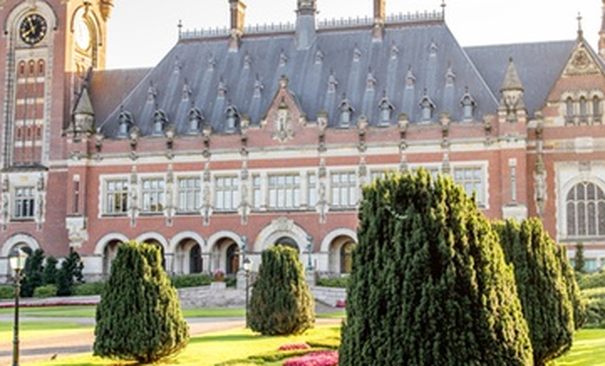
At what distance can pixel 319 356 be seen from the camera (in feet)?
75.1

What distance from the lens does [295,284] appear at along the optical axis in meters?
29.7

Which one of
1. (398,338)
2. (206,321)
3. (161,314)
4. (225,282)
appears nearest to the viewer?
(398,338)

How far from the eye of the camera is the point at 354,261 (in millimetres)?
12246

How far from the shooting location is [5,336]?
31367 millimetres

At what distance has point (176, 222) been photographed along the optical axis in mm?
60708

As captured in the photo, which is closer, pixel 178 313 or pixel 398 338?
pixel 398 338

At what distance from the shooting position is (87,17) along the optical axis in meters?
65.3

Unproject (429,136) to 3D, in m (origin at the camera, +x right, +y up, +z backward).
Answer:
(7.42, 2.70, -56.70)

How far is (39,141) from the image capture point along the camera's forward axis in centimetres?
6281

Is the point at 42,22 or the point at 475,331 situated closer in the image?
the point at 475,331

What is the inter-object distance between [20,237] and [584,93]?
35.5 metres

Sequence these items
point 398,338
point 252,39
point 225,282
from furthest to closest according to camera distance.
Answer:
point 252,39, point 225,282, point 398,338

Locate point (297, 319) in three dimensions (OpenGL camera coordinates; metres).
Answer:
(-0.14, -4.04, -29.49)

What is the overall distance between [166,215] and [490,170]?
19948 millimetres

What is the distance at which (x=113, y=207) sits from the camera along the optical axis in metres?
61.9

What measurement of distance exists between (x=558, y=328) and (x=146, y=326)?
9024mm

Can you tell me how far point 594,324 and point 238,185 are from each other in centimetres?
3042

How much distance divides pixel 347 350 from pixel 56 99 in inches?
2110

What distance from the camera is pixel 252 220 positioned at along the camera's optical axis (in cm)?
5925

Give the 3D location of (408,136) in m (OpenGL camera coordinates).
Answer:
(6.19, 2.72, -57.05)

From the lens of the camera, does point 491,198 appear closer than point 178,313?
No

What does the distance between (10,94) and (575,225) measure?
36003mm
